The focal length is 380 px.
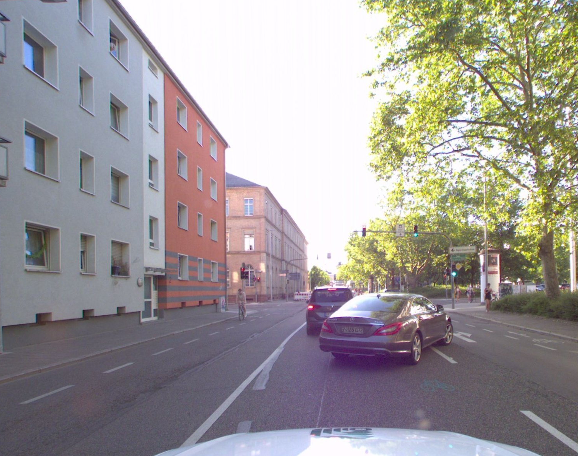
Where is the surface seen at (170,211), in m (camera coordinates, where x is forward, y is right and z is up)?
(20.02, -5.80, 0.68)

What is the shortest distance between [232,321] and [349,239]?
5350cm

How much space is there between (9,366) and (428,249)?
56.5m

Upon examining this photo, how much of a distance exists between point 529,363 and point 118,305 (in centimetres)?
1400

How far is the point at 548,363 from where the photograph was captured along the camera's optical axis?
6552 mm

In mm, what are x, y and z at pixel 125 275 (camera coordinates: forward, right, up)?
(15478, -6289, -1915)

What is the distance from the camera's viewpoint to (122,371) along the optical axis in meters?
7.60

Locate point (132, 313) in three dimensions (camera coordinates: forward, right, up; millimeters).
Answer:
(16214, -6411, -3609)

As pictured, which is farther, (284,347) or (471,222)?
(471,222)

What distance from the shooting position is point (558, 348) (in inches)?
324

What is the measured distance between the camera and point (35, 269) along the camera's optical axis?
1189 cm

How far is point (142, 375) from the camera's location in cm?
717

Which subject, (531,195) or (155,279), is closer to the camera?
(531,195)

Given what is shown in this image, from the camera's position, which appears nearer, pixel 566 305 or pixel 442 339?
pixel 442 339

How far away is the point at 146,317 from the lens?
58.2ft

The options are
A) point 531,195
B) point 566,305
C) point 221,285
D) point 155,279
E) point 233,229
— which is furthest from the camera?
point 233,229

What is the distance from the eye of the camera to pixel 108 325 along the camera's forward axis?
47.9 ft

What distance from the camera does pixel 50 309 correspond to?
11.7m

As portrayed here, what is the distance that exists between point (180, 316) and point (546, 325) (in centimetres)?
1736

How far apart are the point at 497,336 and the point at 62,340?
532 inches

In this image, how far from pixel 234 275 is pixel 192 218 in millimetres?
23412

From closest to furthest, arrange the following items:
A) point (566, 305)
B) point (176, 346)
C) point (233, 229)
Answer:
point (176, 346), point (566, 305), point (233, 229)

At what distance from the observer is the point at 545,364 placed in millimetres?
6488
